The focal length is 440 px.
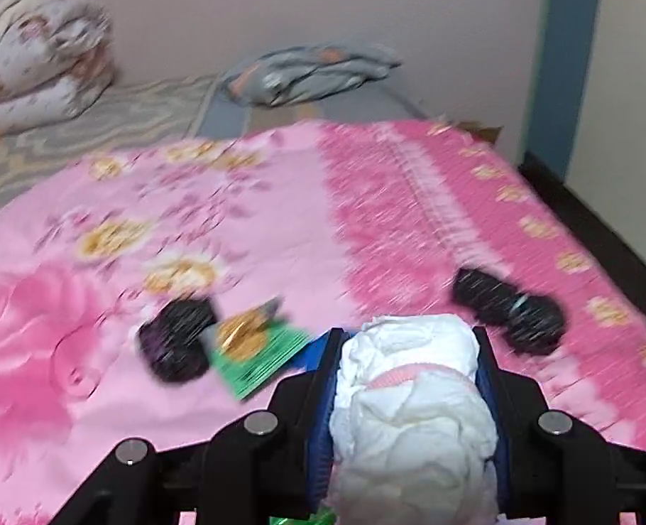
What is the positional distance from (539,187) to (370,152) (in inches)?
51.99

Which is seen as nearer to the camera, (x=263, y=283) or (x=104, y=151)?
(x=263, y=283)

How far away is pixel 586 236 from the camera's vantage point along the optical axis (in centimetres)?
138.6

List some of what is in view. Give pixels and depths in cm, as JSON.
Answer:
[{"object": "pink floral bed", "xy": [52, 265], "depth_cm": 47.8}, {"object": "green wrapper", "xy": [259, 349], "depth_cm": 34.3}]

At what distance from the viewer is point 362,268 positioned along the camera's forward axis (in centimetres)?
46.4

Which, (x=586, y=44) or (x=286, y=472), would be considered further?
(x=586, y=44)

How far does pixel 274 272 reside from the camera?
46.5cm

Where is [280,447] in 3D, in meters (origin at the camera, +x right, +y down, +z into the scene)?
(-0.009, 0.035, 0.077)

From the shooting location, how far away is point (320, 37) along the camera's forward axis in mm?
1551

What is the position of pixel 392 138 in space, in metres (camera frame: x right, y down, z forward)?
(0.133, -0.243, 0.822)

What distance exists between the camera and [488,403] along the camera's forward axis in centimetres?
8.4

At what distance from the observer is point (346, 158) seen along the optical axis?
708 millimetres

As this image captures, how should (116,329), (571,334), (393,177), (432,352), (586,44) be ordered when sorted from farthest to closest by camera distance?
(586,44) → (393,177) → (116,329) → (571,334) → (432,352)

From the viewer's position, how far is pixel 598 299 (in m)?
0.410

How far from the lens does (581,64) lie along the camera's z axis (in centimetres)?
126.5

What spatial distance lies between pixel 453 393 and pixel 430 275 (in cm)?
37.9

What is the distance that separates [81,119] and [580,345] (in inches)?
57.95

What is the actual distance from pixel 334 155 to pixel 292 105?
508 mm
